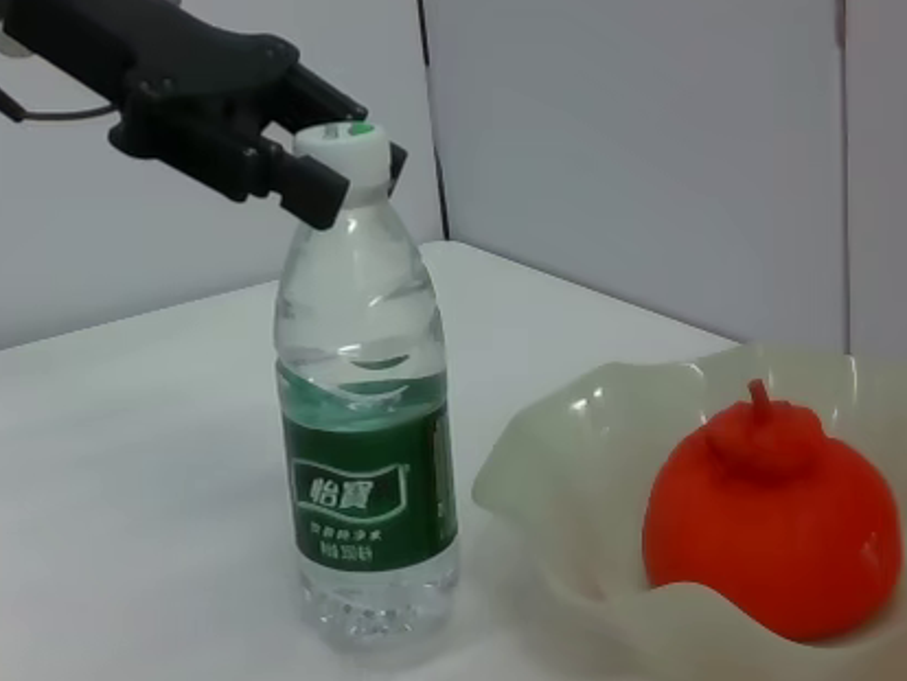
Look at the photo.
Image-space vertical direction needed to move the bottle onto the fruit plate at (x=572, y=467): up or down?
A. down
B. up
A
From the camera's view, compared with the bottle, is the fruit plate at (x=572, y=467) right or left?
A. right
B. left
A
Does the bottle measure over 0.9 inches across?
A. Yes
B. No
A
